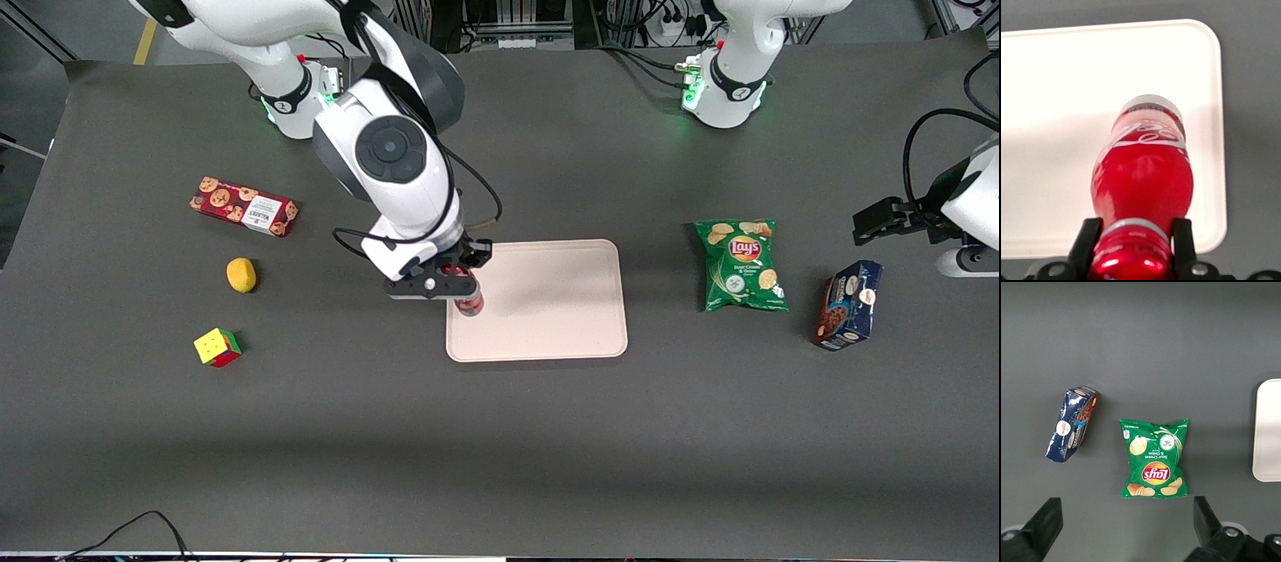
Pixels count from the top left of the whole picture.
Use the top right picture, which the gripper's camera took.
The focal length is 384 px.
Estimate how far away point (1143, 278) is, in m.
0.116
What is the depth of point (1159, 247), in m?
0.122
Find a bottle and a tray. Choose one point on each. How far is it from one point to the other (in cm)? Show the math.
Bottle: at (1143, 179), depth ~ 16.2 cm
Tray: at (1004, 139), depth ~ 44.0 cm
Offset across the image ~ 17.0 cm
Depth offset = 44.0 - 16.2 = 27.8 cm
Total distance = sqrt(offset across the image**2 + depth offset**2) = sqrt(17.0**2 + 27.8**2) = 32.6 cm
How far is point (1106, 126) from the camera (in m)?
0.433
